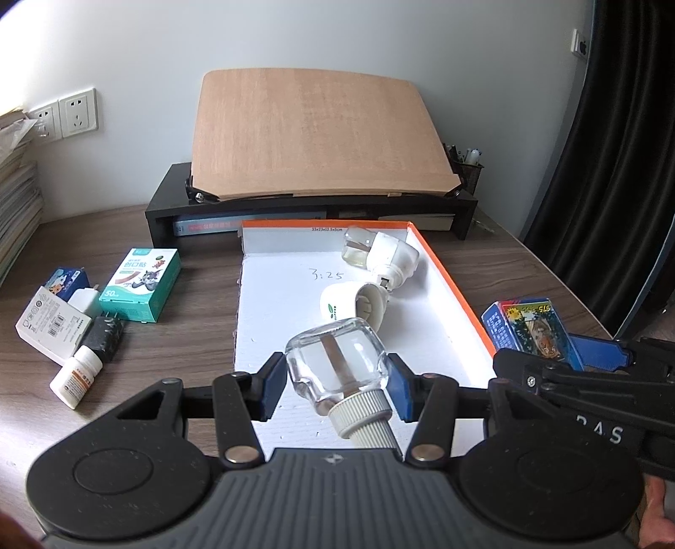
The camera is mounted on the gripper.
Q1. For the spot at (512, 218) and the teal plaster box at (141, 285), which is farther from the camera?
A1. spot at (512, 218)

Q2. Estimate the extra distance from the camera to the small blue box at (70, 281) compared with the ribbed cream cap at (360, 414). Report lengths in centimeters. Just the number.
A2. 16.7

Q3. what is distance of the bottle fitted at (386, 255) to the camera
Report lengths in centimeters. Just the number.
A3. 35.4

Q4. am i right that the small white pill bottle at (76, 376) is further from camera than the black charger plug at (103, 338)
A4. No

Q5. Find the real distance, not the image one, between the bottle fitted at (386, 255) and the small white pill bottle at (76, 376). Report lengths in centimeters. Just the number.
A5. 34.7

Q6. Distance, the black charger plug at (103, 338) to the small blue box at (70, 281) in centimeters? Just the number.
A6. 11.8

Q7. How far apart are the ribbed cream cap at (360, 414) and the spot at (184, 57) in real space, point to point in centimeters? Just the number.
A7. 57.7

